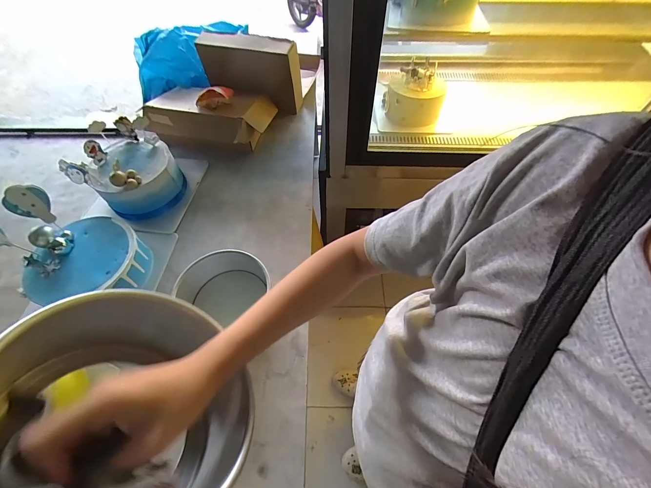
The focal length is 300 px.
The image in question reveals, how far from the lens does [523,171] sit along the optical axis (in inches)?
7.97

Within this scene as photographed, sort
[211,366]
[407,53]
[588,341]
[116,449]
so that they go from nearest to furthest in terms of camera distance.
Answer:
1. [588,341]
2. [116,449]
3. [211,366]
4. [407,53]

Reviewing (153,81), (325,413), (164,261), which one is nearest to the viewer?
(164,261)

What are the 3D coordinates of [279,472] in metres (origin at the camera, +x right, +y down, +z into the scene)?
(-0.077, 0.384, 0.499)

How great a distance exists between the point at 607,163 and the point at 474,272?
0.097 metres

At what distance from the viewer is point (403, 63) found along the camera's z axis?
146.9 cm

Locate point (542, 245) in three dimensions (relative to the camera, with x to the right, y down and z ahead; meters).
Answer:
(0.135, 0.001, 0.184)

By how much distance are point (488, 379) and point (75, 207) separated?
7.372 ft

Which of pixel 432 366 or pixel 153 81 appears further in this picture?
pixel 153 81

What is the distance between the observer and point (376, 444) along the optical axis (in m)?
0.360

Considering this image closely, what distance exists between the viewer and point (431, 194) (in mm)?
280

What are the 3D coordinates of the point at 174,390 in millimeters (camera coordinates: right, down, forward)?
(-114, 110, 224)

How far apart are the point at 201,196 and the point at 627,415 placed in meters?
0.829

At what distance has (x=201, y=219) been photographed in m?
0.754

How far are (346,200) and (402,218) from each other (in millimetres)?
808

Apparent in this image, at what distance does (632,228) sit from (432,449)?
22.9 centimetres

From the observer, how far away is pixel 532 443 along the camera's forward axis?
0.562 feet

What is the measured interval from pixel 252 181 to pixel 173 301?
59.9 centimetres

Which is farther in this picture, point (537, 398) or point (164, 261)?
point (164, 261)

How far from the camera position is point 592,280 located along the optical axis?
0.518 feet

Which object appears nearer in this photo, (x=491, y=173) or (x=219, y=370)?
(x=491, y=173)

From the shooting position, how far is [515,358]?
0.188 meters

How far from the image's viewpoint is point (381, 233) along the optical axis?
30.9cm
